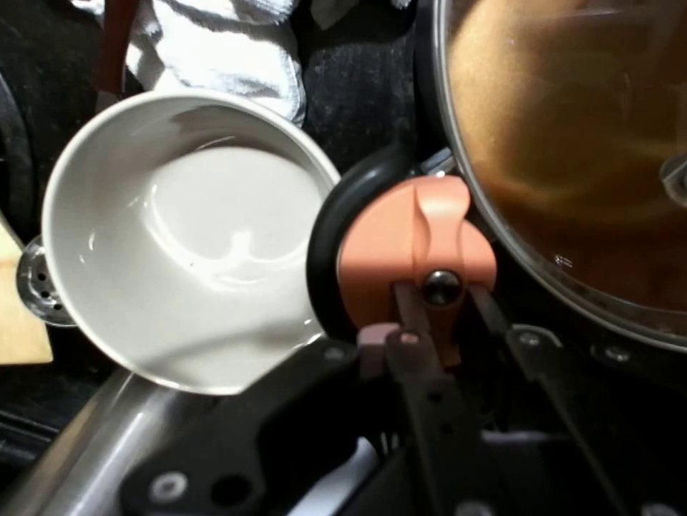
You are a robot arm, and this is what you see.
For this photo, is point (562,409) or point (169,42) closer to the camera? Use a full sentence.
For point (562,409) versus point (169,42), closer to the camera is point (562,409).
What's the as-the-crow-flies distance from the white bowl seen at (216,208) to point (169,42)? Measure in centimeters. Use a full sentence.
In the real scene, the white bowl seen at (216,208) and point (169,42) are separated by 9.7 centimeters, point to point.
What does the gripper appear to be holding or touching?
An orange and black object
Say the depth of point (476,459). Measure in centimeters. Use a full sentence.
Along the camera's viewing axis, point (476,459) is 8.0 centimeters out.
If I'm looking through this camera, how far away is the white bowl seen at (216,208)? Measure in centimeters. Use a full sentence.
The depth of the white bowl seen at (216,208) is 32.0 centimeters.
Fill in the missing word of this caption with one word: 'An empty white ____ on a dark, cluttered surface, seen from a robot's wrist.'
Bowl
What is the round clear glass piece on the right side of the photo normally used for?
Covering a pot or pan
